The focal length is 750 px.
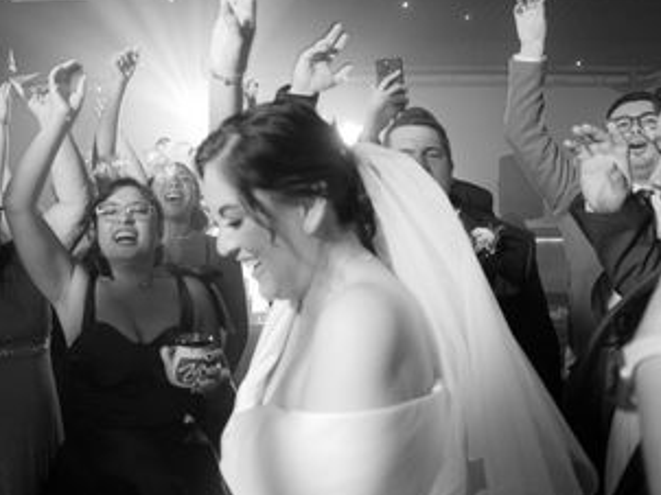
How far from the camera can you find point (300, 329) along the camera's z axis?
5.57 ft

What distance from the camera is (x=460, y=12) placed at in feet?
36.7

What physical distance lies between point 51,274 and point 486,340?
165cm

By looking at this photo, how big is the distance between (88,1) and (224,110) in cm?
929

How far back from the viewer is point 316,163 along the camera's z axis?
1731 millimetres

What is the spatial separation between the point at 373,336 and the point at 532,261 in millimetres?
2037

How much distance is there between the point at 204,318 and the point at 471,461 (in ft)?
4.46

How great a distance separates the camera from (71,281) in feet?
8.98

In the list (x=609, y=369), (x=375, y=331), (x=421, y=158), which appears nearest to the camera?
(x=375, y=331)

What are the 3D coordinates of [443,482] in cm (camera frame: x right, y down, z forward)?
(22, 47, 152)

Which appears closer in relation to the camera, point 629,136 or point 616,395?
point 616,395

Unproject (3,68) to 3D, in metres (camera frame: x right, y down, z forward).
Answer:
(-6.13, -3.33, 13.63)

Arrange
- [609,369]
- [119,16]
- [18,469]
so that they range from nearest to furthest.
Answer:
1. [609,369]
2. [18,469]
3. [119,16]

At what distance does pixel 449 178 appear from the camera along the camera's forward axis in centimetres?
344

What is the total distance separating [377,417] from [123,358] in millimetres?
1497

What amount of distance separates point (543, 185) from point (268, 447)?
242 centimetres

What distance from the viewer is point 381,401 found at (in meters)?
1.40

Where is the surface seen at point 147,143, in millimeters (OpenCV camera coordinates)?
(-3387, -1914, 13638)

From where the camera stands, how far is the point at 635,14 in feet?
37.6

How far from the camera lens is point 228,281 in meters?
3.91

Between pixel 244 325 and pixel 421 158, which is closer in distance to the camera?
pixel 421 158

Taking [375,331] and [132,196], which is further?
[132,196]

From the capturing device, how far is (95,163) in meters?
4.29
